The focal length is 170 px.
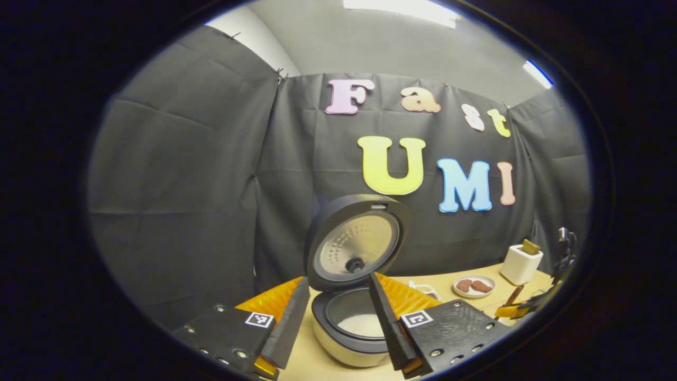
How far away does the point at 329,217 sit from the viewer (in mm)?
280

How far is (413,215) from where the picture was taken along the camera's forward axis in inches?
30.72

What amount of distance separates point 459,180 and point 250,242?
3.883ft

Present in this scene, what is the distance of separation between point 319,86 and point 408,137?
0.698 meters

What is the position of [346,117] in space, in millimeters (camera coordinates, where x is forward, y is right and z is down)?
(871, 49, -491)

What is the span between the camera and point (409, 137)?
819 mm

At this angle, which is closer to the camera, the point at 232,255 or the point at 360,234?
the point at 360,234

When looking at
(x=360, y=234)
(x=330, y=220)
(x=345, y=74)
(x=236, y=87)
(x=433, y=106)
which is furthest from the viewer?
(x=345, y=74)

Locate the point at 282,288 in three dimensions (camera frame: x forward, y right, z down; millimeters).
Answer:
(121, -49, 95)

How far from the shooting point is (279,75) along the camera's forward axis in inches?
38.04

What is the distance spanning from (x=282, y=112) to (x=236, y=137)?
1.219ft

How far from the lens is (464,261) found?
0.709 m

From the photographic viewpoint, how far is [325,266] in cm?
34.2

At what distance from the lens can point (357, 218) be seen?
1.055 feet

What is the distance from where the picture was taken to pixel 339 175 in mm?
828

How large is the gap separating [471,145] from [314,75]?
1204 millimetres

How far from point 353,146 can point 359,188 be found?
9.75 inches

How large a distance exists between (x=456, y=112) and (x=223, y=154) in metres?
1.384

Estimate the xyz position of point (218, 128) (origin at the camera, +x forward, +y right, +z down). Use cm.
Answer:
(57.9, -55.3, -34.0)

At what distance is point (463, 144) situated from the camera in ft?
2.536

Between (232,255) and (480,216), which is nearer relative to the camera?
(232,255)

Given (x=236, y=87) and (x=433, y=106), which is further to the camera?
(x=433, y=106)

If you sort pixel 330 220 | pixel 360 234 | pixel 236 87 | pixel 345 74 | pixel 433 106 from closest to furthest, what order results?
1. pixel 330 220
2. pixel 360 234
3. pixel 236 87
4. pixel 433 106
5. pixel 345 74
